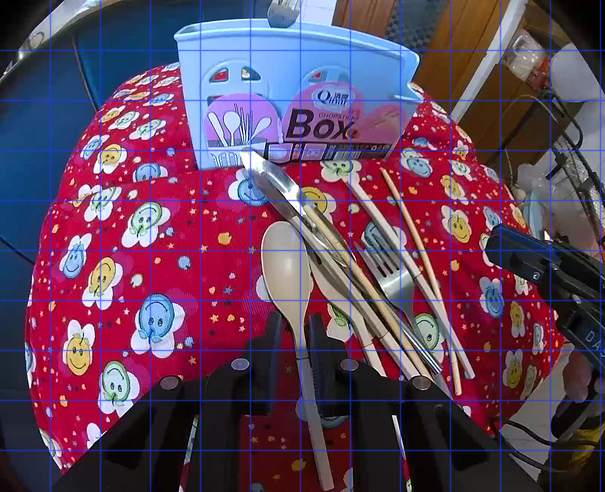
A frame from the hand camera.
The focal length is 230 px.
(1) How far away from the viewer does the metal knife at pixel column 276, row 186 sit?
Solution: approximately 148 millimetres
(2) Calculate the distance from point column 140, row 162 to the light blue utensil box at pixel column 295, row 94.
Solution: approximately 159 millimetres
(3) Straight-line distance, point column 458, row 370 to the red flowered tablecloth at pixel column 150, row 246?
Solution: approximately 230 millimetres
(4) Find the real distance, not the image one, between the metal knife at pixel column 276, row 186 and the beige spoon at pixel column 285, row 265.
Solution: approximately 53 millimetres
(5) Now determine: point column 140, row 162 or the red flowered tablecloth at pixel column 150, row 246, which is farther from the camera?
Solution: point column 140, row 162
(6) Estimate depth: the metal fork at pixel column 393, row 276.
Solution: approximately 142 millimetres
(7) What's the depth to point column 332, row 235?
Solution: approximately 136 millimetres
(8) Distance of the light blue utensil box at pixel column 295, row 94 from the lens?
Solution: approximately 122 millimetres
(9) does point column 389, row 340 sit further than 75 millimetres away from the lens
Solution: yes
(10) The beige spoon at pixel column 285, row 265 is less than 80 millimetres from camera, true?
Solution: no
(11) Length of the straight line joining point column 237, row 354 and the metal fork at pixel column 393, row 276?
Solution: approximately 106 millimetres
